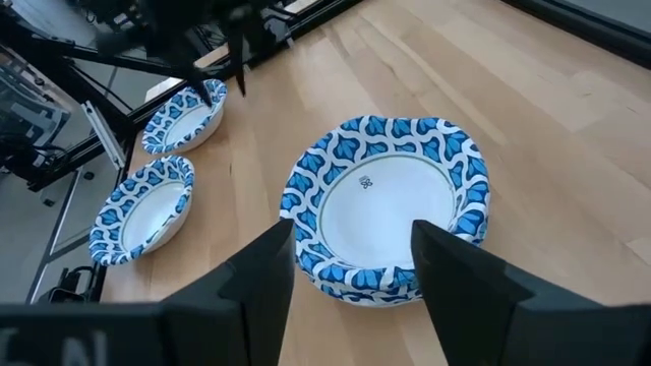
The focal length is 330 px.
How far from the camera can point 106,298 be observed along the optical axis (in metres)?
0.468

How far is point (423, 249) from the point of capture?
9.5 cm

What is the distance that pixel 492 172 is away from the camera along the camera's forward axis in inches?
13.14

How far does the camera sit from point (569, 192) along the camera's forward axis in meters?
0.294

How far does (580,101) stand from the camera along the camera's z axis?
1.123 feet

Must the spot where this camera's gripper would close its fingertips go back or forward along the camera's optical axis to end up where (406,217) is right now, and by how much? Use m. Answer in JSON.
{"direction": "forward", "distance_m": 0.205}

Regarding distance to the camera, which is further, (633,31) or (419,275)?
(633,31)

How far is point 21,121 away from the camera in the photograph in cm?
276.2

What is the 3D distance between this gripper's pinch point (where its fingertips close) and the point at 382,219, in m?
0.218

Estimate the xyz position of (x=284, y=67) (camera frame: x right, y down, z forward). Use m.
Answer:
(-0.079, -0.233, 0.660)

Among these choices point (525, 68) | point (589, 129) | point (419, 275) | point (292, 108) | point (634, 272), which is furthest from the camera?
point (292, 108)

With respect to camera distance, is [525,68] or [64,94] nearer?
[525,68]

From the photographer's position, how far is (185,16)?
1.064 ft

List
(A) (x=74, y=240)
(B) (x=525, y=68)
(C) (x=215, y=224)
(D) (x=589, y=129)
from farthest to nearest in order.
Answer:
(A) (x=74, y=240) > (C) (x=215, y=224) > (B) (x=525, y=68) > (D) (x=589, y=129)

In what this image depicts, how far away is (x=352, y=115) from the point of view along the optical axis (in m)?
0.479

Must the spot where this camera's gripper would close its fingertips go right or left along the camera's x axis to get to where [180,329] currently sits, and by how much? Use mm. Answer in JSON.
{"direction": "left", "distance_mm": 28}

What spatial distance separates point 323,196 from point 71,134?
3279mm

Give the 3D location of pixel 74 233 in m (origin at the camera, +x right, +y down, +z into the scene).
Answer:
(-1.874, 0.373, 2.457)

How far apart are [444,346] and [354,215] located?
25.0 cm

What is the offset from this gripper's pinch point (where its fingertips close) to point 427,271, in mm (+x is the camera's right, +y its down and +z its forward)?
(19, 6, -17)

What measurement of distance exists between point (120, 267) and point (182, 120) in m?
0.316

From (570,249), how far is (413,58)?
345 millimetres

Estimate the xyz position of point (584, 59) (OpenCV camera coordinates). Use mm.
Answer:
(296, -141, 369)

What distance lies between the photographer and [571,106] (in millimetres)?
343

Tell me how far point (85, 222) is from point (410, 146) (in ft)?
9.453

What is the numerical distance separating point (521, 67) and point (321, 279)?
0.359 m

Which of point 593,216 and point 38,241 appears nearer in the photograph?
point 593,216
